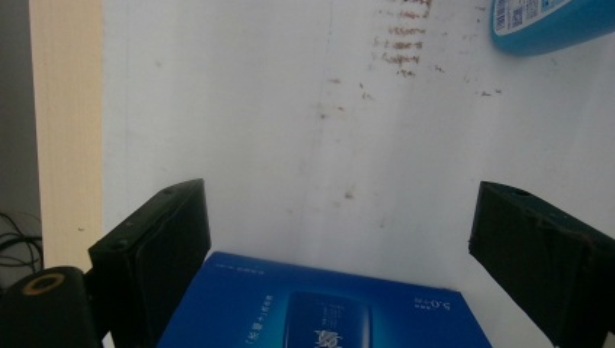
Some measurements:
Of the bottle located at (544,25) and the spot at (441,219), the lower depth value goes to the bottle located at (544,25).
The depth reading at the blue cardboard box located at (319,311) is 24.3 cm.
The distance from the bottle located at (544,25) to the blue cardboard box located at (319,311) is 24.1 cm.
